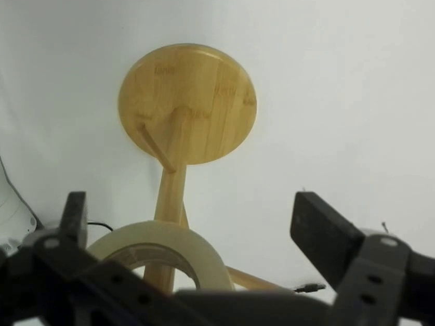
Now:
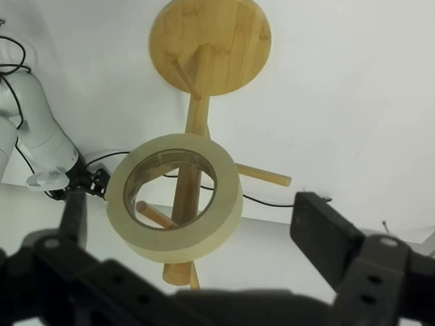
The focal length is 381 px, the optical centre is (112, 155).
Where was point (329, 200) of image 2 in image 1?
[322, 286]
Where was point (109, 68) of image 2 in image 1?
[73, 128]
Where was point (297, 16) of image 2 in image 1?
[286, 80]
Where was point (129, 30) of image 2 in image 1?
[95, 87]
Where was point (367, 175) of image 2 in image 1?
hidden
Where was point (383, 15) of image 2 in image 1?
[383, 83]
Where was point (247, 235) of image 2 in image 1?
hidden
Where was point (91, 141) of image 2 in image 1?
[52, 208]
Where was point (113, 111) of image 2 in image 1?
[77, 176]
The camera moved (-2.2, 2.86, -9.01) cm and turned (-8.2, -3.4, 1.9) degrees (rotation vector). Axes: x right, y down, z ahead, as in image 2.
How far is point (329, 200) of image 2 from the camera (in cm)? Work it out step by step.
Match in image 1: (322, 286)
Lens distortion: small
With the camera's turn undone = (322, 286) rotated by (8.2, 3.4, -1.9) degrees = (347, 224)
Disparity in y = 224 − 200 = 24 px
Pixels from centre = 224 − 155 = 69 px
Depth = (focal length × move down − pixels from centre × move ahead) ÷ disparity = (381 × 2.86 − 69 × (-9.01)) ÷ 24 = (1089.66 − (-621.69)) ÷ 24 = 1711.35 ÷ 24 = 71.3 cm
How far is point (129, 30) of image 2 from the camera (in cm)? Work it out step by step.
Match in image 1: (95, 87)
Lens distortion: small
With the camera's turn undone = (95, 87) rotated by (8.2, 3.4, -1.9) degrees = (114, 29)
Disparity in x = 114 − 129 = -15 px
Pixels from centre = 114 − 112 = 2 px
Depth = (focal length × move right − pixels from centre × move ahead) ÷ disparity = (381 × (-2.2) − 2 × (-9.01)) ÷ (-15) = (-838.2 − (-18.02)) ÷ (-15) = -820.18 ÷ (-15) = 54.7 cm
